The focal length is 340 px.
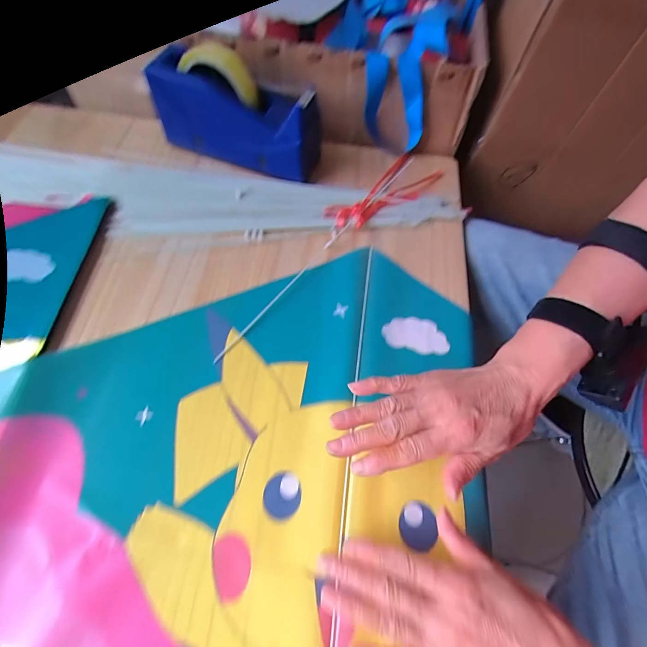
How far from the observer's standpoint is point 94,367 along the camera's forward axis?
0.334 metres

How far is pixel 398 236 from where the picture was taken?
433 millimetres

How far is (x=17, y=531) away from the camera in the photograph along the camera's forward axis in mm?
272

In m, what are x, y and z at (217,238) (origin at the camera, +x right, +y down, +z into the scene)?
(-0.128, -0.102, 0.414)

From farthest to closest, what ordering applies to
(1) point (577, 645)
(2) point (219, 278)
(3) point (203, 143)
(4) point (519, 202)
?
(4) point (519, 202) > (3) point (203, 143) > (2) point (219, 278) > (1) point (577, 645)

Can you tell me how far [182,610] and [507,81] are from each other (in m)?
0.655

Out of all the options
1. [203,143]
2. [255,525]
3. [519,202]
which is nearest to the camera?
[255,525]

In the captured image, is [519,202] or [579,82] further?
[519,202]

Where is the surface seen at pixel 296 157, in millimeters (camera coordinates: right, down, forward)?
(-34, -209, 431)

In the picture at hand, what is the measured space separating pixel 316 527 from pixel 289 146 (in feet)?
1.339

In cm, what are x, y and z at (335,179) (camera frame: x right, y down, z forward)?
(1.8, -22.1, 52.5)

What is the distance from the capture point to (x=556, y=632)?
213mm

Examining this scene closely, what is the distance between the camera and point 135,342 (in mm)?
348

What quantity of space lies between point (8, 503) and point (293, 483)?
0.760 ft

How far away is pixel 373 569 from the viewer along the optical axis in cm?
24.7

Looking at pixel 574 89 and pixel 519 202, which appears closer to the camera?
pixel 574 89

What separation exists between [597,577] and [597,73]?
1.833 feet

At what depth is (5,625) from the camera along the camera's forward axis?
248mm

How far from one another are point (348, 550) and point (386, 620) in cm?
4.6

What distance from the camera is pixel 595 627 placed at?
30.2 centimetres

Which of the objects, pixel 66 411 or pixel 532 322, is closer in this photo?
pixel 532 322

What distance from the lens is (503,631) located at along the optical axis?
0.698ft

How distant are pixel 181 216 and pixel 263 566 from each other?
0.380 meters
